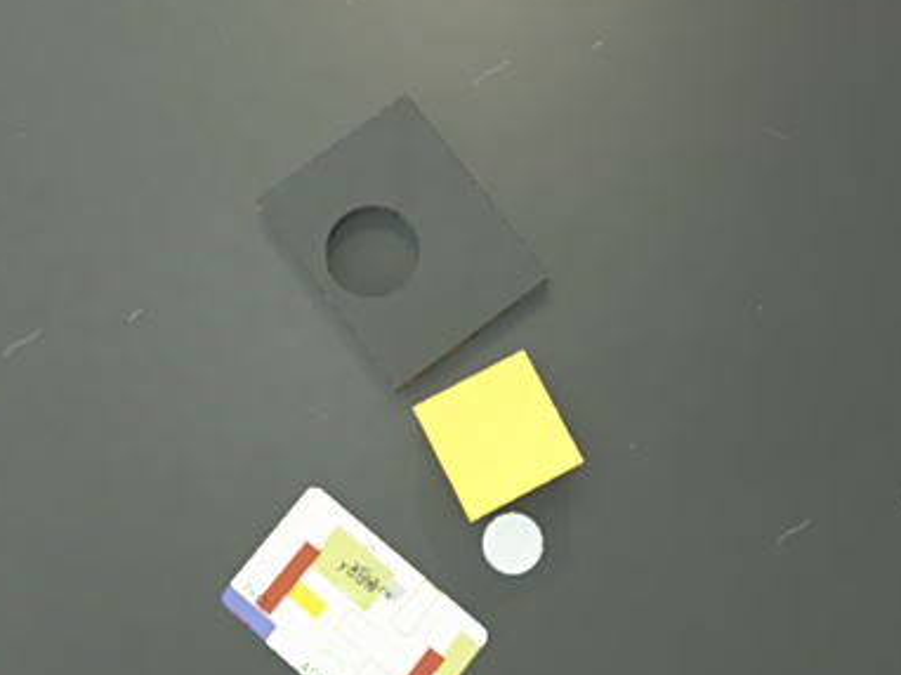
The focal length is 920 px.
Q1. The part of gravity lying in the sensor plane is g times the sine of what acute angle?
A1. 8 degrees.

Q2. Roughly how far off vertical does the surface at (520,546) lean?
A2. 90 degrees.

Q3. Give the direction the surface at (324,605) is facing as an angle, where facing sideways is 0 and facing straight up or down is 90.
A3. 90 degrees.

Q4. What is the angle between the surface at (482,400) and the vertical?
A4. 90 degrees.

